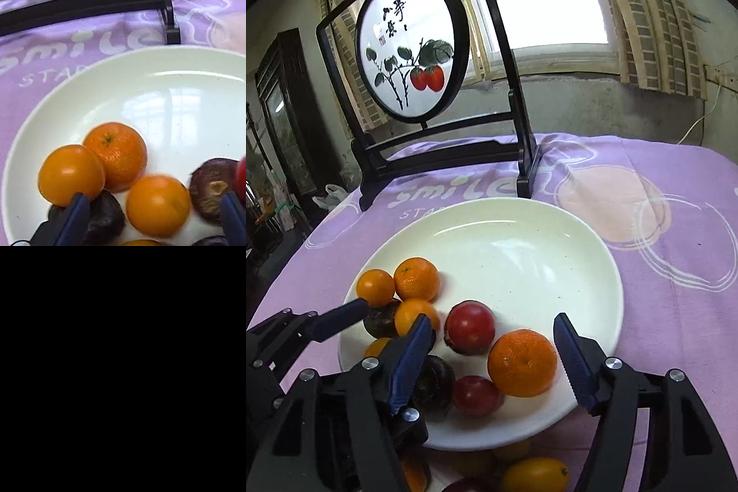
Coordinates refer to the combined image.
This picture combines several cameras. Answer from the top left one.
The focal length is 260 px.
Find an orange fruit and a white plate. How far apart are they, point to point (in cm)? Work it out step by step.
Orange fruit: at (158, 205), depth ≈ 12.7 cm
White plate: at (242, 91), depth ≈ 23.1 cm
Offset across the image ≈ 11.1 cm
Depth offset = 23.1 - 12.7 = 10.4 cm
Straight-line distance = √(offset across the image² + depth offset²) = √(11.1² + 10.4²) = 15.2 cm
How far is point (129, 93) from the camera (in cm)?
23.6
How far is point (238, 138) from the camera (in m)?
0.202
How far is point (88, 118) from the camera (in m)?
0.219
